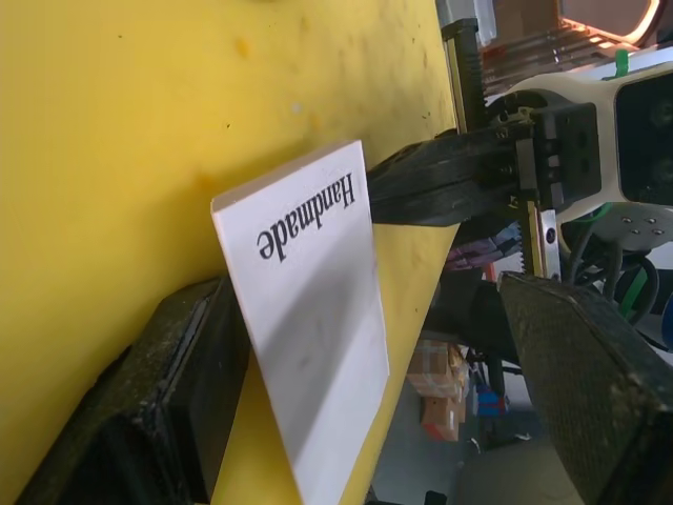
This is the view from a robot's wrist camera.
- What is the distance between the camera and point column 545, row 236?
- 162 millimeters.
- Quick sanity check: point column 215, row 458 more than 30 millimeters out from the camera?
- Yes.
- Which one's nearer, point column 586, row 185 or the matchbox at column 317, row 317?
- The matchbox at column 317, row 317.
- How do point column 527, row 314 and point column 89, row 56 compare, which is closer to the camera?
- Point column 89, row 56.
